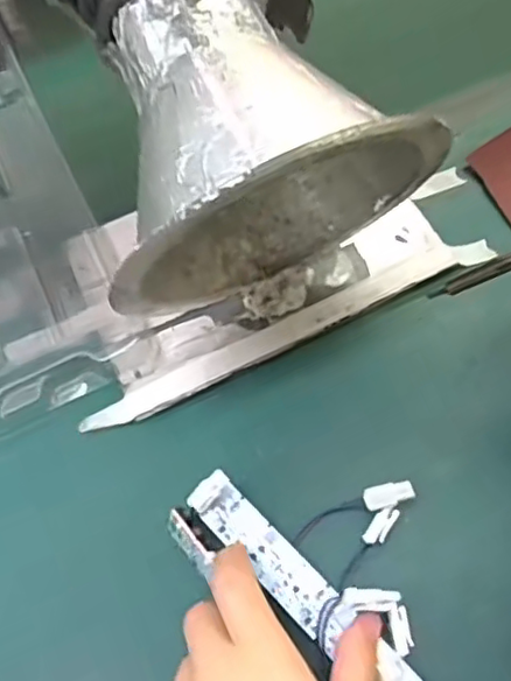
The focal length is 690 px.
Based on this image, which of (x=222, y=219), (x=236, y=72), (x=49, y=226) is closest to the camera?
(x=236, y=72)

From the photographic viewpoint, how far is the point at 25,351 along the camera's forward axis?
0.43m

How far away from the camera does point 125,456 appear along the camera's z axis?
15.98 inches

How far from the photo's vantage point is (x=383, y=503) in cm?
35.7

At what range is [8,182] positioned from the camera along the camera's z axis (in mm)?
498

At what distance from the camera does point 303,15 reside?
40.0 centimetres

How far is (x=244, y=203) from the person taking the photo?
0.40m

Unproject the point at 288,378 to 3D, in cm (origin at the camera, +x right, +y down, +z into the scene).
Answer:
(2.2, 2.4, 42.0)

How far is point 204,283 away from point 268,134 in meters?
0.13

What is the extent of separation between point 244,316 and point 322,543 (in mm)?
145

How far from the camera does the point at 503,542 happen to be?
37.4cm

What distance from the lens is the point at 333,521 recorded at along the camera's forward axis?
0.40m

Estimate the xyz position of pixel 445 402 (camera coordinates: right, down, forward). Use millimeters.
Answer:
(118, 39, 411)

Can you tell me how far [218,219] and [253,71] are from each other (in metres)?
0.11

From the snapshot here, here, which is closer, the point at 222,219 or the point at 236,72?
the point at 236,72

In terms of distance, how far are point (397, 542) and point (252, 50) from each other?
0.27 meters

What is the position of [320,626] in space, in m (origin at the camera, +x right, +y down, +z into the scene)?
(0.034, 0.143, 0.334)

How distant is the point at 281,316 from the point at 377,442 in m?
0.10

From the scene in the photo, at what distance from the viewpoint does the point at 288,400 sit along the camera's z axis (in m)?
0.42

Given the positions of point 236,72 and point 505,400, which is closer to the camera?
point 236,72

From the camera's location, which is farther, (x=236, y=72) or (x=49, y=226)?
(x=49, y=226)

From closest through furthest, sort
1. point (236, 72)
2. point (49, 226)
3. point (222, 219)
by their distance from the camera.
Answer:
point (236, 72)
point (222, 219)
point (49, 226)

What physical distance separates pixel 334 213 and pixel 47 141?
231 mm
